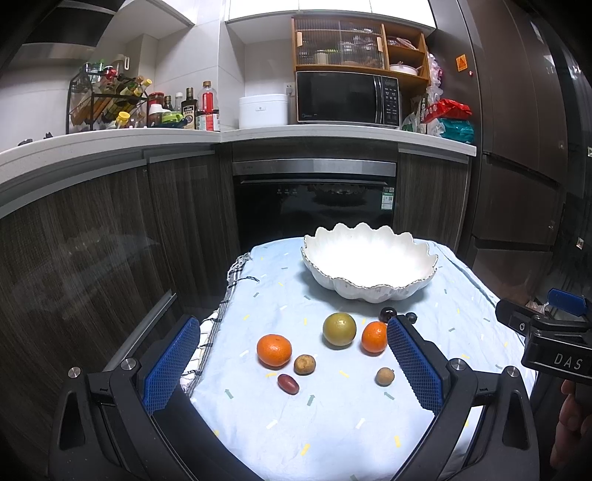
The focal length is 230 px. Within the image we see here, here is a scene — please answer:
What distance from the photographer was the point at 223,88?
2.586ft

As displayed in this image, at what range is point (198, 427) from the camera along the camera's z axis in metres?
0.167

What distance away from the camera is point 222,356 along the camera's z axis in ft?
0.896

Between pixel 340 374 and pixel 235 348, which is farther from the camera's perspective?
pixel 235 348

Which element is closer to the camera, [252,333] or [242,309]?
[252,333]

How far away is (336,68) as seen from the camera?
2.443 ft

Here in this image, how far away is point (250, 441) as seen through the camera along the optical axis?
0.168 meters

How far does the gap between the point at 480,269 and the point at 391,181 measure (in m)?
0.509

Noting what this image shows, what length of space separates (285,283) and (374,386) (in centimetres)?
26.2

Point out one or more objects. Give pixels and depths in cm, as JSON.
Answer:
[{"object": "rice cooker", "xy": [263, 111], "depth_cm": 84.4}, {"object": "microwave", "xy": [348, 99], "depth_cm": 74.8}, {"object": "white scalloped bowl", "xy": [370, 263], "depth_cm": 49.7}, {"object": "red date", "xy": [288, 384], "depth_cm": 22.8}, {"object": "green round fruit", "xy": [339, 329], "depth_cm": 28.0}]

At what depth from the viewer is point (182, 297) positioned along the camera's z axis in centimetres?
55.6

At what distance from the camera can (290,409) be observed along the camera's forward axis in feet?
0.677

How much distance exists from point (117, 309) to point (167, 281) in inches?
6.91

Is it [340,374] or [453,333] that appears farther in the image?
[453,333]

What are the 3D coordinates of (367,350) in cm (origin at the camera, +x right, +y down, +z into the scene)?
(9.8, 13.2, 27.1)

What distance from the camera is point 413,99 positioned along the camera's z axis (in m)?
0.882

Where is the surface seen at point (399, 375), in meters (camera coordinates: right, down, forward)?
(0.134, 0.157, 0.235)

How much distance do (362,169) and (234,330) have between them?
0.635m
